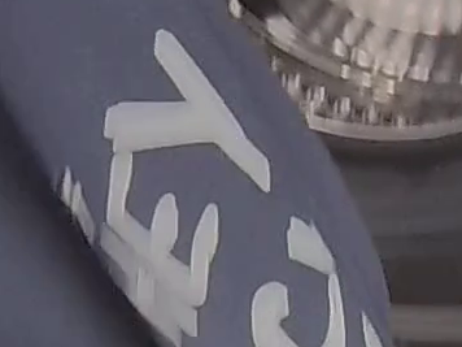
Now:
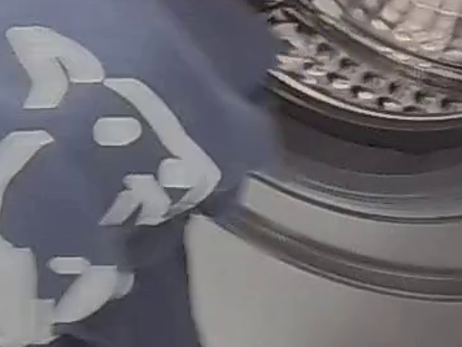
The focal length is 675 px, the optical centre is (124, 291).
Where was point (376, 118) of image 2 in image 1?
[355, 138]
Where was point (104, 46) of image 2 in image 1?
moved
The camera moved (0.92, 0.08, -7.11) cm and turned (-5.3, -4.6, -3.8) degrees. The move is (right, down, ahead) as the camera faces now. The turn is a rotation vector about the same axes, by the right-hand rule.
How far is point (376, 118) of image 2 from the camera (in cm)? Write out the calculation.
In image 1: (355, 138)
Lens distortion: too large to triangulate
Depth by eye ≈ 43.3 cm
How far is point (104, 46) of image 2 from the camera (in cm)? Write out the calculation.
In image 1: it moved, so can't triangulate
Depth by eye ≈ 15.1 cm
